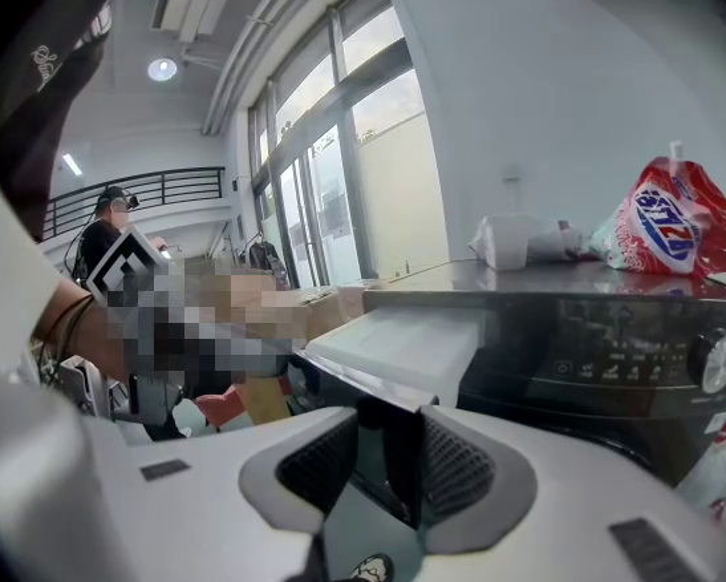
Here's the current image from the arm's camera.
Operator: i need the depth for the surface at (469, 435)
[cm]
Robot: 5.6 centimeters.
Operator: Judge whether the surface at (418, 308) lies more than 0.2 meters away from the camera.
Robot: Yes.
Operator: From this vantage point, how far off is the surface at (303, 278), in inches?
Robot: 115.0 inches.
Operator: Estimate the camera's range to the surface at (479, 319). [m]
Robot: 0.196 meters.
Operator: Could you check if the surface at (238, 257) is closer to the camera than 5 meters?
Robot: Yes.
